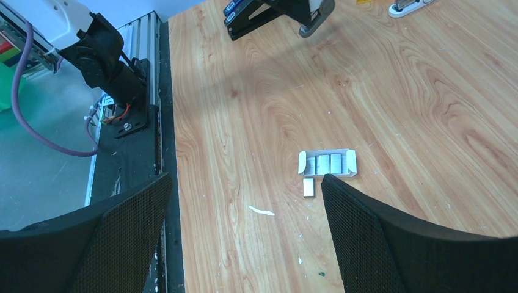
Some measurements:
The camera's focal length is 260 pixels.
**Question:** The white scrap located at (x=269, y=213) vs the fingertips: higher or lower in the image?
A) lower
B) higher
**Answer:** A)

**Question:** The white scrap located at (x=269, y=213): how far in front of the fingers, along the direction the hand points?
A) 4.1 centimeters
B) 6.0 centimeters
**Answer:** B)

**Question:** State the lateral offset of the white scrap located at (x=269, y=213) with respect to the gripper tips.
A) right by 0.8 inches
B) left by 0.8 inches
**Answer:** A)

